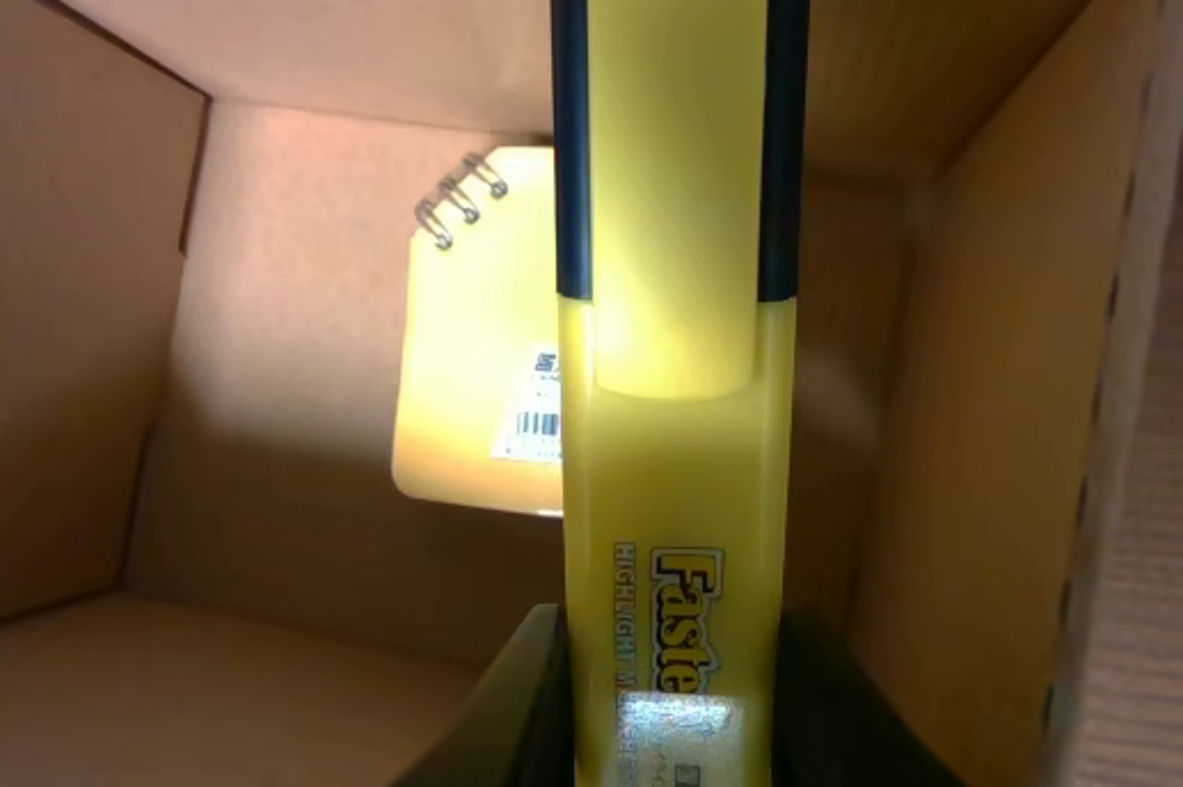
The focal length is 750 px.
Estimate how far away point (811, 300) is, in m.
0.171
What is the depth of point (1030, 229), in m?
0.102
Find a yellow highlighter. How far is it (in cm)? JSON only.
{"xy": [680, 53], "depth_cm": 6.5}
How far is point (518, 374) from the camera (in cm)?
16.1
